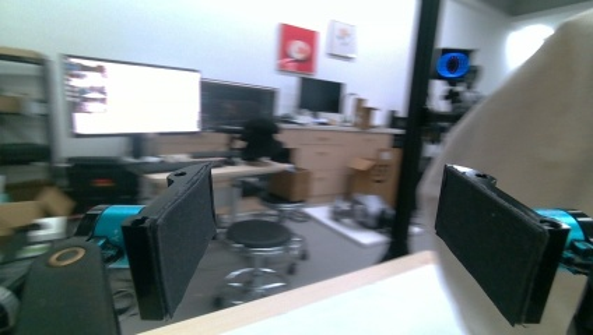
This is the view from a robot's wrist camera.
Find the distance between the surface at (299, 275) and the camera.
1841 millimeters.

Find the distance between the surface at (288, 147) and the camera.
3036 millimeters.

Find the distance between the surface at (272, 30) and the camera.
3384 millimeters.

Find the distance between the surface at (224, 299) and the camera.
1561 millimeters.

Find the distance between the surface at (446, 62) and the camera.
1225 millimeters.

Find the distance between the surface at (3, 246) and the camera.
1206 millimeters.

